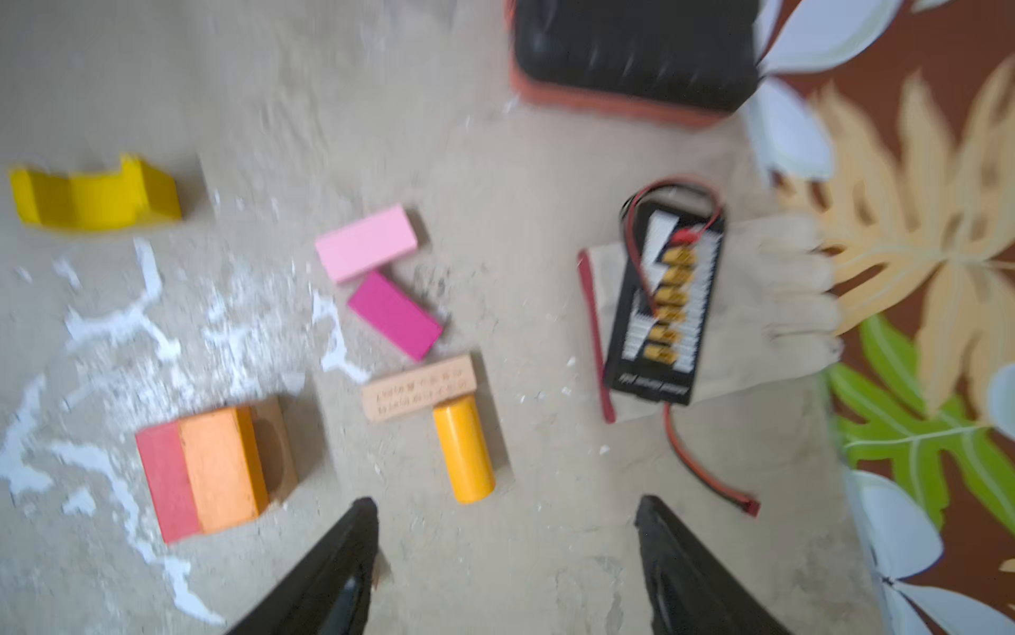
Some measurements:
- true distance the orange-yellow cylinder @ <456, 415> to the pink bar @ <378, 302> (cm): 8.6
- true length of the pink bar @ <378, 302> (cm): 5.8
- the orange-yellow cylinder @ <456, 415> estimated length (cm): 6.5
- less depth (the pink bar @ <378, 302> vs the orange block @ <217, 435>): orange block
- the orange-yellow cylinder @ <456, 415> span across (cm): 2.8
